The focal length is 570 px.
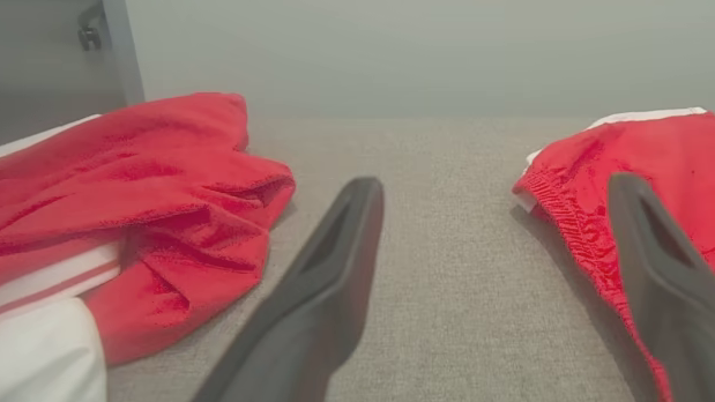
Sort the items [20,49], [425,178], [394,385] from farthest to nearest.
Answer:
[20,49] → [425,178] → [394,385]

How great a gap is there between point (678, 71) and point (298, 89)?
54.0 cm

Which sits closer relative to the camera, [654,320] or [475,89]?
[654,320]

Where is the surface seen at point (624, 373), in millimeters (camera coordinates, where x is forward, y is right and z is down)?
(236, 115, 77)

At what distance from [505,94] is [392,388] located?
0.611m

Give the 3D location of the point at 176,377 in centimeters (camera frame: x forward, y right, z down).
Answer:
(26.6, -7.2, 7.2)

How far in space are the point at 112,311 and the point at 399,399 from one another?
12.7cm

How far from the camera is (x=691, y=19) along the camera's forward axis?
0.692m

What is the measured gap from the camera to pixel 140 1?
0.772 m

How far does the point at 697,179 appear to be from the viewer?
34.7 cm

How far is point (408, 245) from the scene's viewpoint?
32.3cm

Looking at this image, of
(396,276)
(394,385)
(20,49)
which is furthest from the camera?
(20,49)

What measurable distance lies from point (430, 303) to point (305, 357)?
0.214 m

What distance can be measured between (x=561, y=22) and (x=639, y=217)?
0.717 m

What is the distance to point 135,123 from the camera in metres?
0.381

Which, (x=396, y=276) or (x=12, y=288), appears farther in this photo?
(x=396, y=276)

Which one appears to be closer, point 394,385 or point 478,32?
point 394,385

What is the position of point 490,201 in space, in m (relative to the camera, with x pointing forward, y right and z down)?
(0.355, 0.083, 0.001)

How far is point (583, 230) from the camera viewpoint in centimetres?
29.2

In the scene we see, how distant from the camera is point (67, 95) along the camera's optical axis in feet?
5.520

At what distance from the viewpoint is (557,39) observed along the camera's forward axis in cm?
73.0

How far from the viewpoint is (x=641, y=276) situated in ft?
0.248

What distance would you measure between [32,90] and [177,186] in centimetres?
161.0
